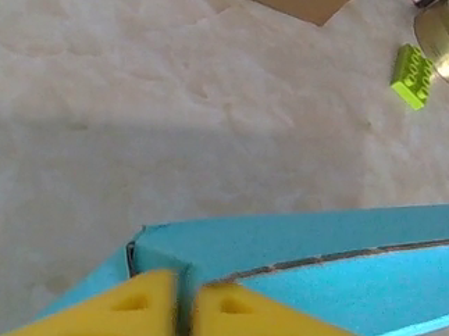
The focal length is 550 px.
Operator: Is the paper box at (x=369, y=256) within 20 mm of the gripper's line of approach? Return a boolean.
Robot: False
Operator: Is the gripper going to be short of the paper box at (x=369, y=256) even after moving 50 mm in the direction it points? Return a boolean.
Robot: False
